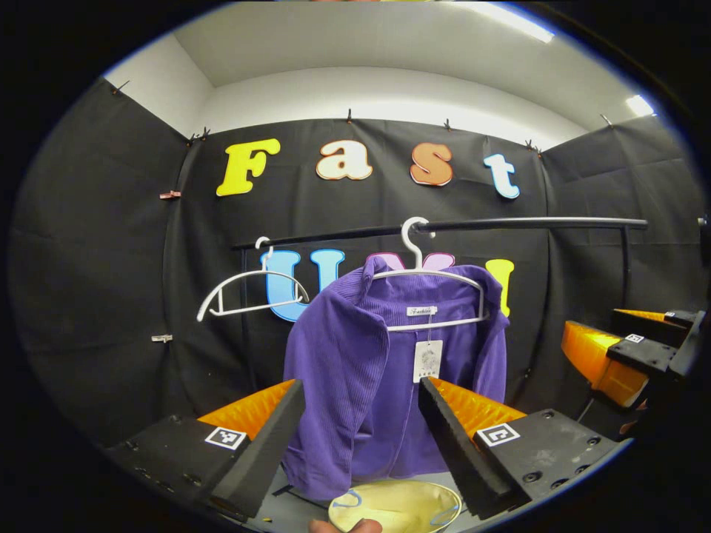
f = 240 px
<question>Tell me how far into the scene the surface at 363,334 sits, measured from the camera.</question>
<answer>12.3 inches.</answer>
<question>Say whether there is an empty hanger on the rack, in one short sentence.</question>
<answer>Yes, an empty hanger is on the rack.</answer>
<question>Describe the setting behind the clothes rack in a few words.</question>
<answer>A room with black fabric-covered walls</answer>
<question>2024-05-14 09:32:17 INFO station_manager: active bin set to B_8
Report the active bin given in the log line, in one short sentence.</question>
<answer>The active bin is B_8.</answer>
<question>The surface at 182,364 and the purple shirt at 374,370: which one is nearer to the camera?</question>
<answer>The purple shirt at 374,370.</answer>
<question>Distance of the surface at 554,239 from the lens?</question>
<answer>33.6 inches.</answer>
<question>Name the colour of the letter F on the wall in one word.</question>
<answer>Yellow</answer>
